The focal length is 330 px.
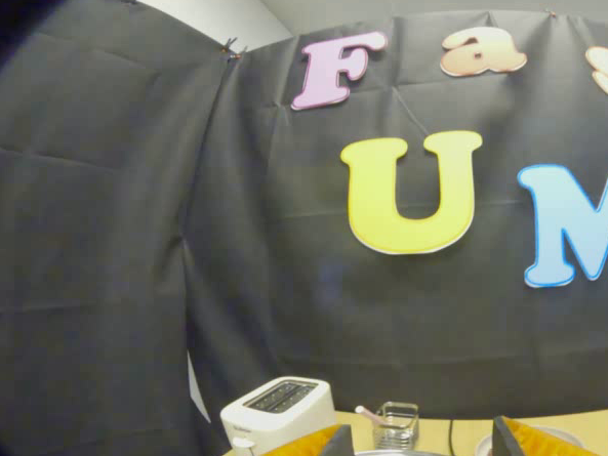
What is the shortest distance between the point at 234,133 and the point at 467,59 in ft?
2.61

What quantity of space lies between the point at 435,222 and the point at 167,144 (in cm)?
90.6

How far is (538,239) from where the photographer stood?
1.970 ft

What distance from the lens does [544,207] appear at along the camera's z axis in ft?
1.98

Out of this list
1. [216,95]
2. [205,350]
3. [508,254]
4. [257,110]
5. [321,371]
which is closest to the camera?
[508,254]

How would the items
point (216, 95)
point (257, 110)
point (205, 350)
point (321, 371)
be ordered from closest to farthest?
point (321, 371), point (205, 350), point (257, 110), point (216, 95)

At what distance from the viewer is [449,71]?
810 millimetres

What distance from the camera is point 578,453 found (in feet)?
0.19

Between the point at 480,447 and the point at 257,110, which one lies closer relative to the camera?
the point at 480,447

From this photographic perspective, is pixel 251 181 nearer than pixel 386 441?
No

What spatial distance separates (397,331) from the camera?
0.72 meters

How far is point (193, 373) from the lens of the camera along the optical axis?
36.65 inches

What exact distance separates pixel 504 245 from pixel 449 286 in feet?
0.56

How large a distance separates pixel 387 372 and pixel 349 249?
14.23 inches

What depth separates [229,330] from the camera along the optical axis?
925 millimetres

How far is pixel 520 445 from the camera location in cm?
7.9

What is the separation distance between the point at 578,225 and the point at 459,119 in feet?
1.44

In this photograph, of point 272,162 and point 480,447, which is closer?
point 480,447

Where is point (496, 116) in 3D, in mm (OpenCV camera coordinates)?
(469, -353, 704)

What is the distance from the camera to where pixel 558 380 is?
50.5 centimetres

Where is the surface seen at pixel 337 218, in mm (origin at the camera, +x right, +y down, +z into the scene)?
(85, -26, 833)

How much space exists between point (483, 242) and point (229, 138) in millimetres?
891

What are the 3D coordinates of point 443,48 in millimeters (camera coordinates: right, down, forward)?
(376, -678, 848)
